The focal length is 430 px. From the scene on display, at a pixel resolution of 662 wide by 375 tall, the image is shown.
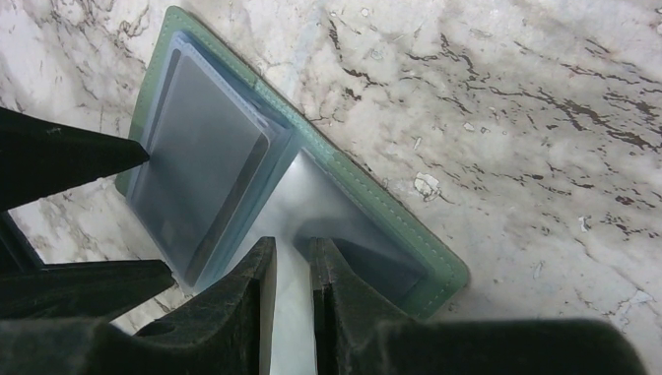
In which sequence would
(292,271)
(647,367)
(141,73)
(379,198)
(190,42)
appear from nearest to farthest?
(647,367) < (379,198) < (292,271) < (190,42) < (141,73)

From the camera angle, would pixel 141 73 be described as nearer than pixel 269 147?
No

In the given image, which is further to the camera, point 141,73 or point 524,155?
point 141,73

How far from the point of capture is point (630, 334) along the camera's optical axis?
0.347ft

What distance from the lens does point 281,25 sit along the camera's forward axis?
15.5 cm

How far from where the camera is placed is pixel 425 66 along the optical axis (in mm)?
127

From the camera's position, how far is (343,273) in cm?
10.7

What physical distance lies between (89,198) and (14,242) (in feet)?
0.462

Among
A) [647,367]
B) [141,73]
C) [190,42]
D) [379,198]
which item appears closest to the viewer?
[647,367]

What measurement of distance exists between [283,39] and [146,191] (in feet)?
0.378

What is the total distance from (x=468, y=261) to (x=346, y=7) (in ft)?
0.290

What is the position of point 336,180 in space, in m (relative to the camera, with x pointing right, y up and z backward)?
(0.002, 0.002, -0.149)

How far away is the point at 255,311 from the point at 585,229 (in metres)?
0.083

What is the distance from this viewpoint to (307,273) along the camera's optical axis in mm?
159

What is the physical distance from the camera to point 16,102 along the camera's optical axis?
307 mm

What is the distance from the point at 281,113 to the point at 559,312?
0.110 meters

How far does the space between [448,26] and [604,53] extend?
0.039 metres

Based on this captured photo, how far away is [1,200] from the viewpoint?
0.175 meters

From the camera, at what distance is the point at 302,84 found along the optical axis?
0.501 feet

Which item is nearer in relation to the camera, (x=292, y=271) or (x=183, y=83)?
(x=292, y=271)

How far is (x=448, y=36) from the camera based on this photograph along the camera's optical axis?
4.78 inches

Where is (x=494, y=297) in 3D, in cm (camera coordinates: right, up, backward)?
(4.7, -3.2, -12.4)

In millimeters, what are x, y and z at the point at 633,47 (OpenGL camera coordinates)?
(68, 32, -98)
